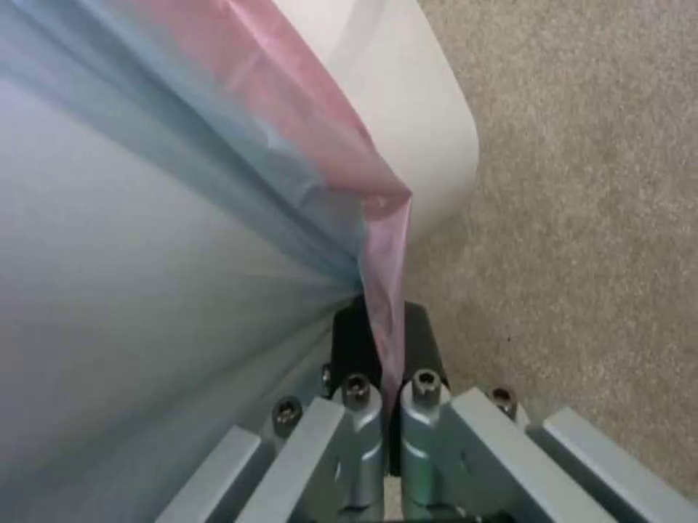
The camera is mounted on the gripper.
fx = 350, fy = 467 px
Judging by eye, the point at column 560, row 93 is 14.7 inches from the camera.
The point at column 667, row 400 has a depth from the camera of 10.5 inches.
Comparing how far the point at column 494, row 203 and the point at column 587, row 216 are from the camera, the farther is the point at column 494, row 203.
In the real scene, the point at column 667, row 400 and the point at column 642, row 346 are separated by 1.3 inches, point to point.
